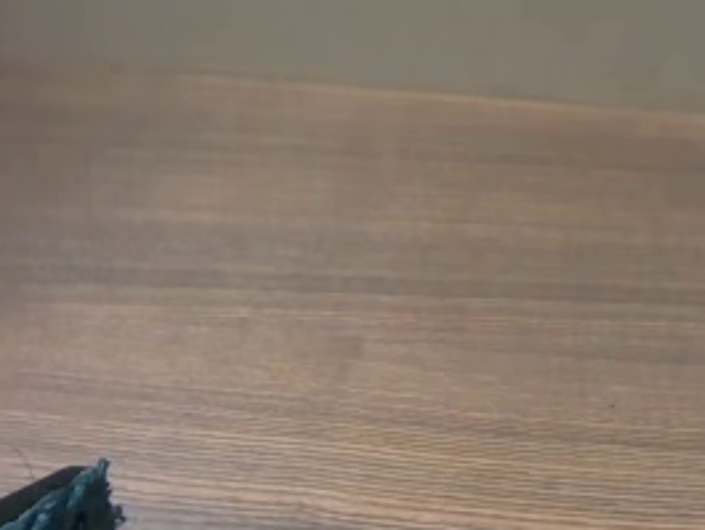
The Euclidean distance from the surface at 653,488 to the surface at 184,105 measures 0.425 m.
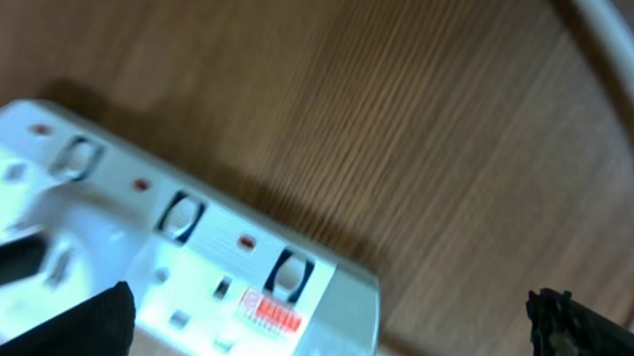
The Euclidean distance from the surface at 194,242 to the surface at 564,316 measures 0.144 m.
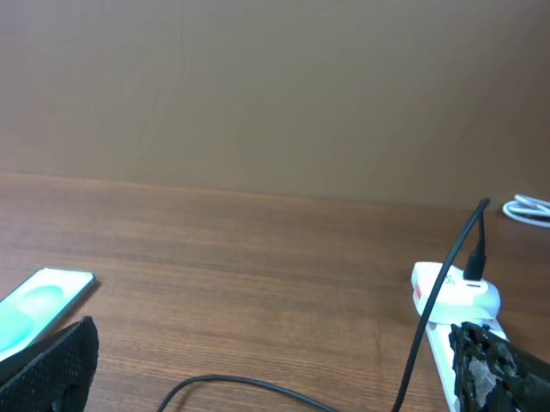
The Euclidean distance from the surface at 78,276 to the surface at 230,141 measures 0.312 m.
